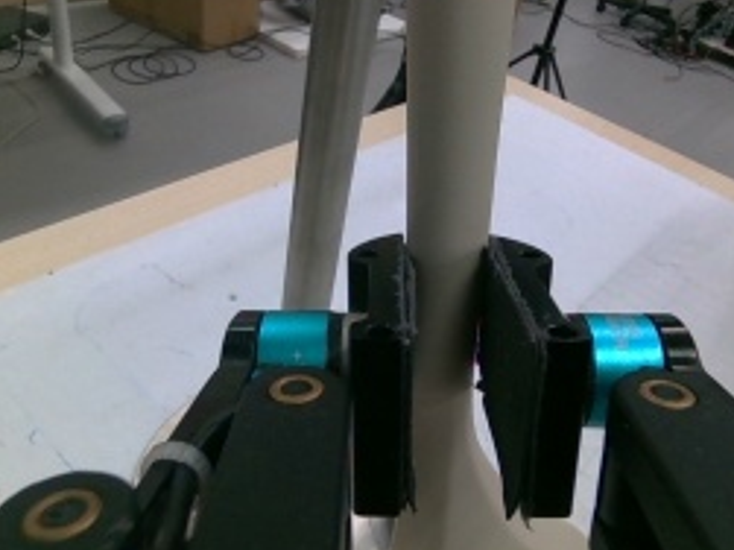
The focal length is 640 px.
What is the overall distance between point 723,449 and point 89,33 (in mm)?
2590

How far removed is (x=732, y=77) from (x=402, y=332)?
12.335 feet

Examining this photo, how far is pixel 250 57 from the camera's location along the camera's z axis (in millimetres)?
2337

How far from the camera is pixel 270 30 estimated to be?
249.2cm

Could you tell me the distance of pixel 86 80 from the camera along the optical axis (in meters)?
1.85

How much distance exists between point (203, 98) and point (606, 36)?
2353mm

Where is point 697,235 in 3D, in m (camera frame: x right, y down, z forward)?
(0.323, -0.039, 0.609)

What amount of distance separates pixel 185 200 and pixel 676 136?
2417 millimetres

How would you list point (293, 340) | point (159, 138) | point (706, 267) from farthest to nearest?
point (159, 138)
point (706, 267)
point (293, 340)

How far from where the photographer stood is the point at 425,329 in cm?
9.8

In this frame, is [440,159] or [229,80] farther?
[229,80]

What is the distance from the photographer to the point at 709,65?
10.675ft

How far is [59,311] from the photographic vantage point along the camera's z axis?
408mm

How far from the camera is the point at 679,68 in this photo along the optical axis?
10.302 ft

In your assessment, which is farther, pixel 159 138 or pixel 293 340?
pixel 159 138

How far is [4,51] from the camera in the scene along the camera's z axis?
6.672 ft

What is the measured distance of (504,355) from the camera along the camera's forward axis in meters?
0.09

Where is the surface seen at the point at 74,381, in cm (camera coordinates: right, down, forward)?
(-16.8, 6.1, 36.9)

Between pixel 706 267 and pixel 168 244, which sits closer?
pixel 168 244

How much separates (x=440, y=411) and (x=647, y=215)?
1.947 feet

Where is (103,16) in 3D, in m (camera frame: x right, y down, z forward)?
(-1.003, -0.989, 2.415)

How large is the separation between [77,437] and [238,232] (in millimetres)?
204

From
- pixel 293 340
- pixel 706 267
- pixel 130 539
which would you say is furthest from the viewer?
pixel 706 267
